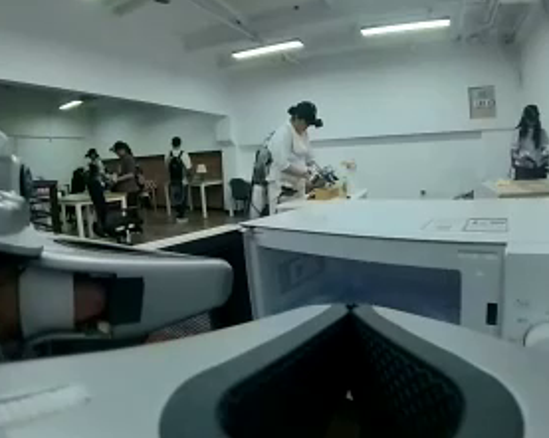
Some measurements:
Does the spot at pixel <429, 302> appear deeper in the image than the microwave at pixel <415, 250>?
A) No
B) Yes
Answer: B) Yes
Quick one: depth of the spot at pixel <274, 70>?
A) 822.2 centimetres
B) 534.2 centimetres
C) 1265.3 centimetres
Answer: B) 534.2 centimetres
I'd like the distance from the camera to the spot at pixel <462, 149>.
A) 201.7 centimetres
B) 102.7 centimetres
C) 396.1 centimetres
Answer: C) 396.1 centimetres
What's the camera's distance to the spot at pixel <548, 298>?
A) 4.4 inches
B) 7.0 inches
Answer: B) 7.0 inches
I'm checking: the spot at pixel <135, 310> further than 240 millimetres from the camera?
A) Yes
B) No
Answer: B) No
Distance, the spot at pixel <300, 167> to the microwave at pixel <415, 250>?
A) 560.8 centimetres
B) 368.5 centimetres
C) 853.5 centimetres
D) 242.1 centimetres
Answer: D) 242.1 centimetres
